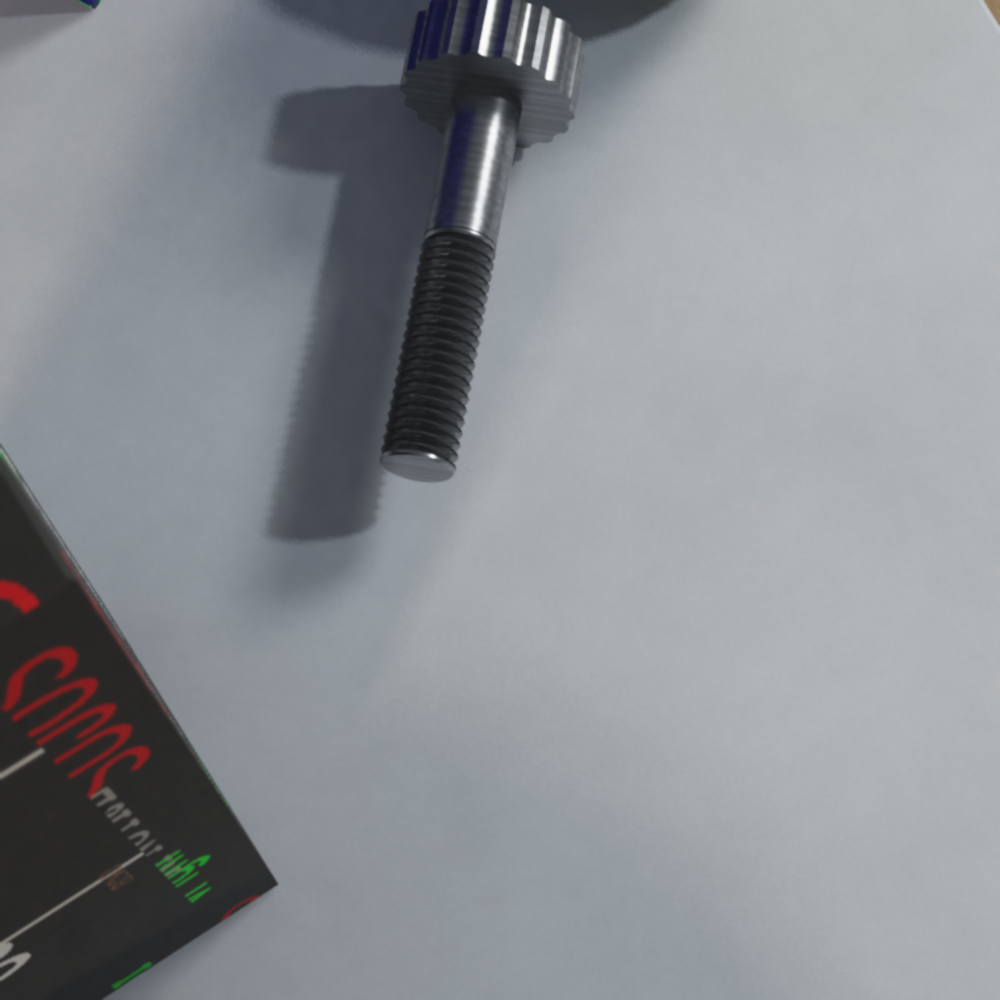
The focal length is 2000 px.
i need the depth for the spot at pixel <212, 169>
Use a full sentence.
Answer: Seen from the camera, the spot at pixel <212, 169> lies at a depth of 17.6 inches.
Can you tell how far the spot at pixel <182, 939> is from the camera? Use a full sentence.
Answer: Measured from the camera, the spot at pixel <182, 939> is 15.1 inches away.
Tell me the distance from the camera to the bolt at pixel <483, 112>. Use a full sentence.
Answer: The bolt at pixel <483, 112> lies at roughly 16.6 inches from the camera.
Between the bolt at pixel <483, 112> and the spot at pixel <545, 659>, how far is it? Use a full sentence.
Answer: The direct distance between the spot at pixel <545, 659> and the bolt at pixel <483, 112> works out to 4.6 inches.
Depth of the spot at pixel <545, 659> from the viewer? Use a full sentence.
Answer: The range from the camera to the spot at pixel <545, 659> is 16.1 inches.
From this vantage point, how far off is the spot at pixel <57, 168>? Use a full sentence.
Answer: The estimated depth of the spot at pixel <57, 168> from the camera is 17.6 inches.
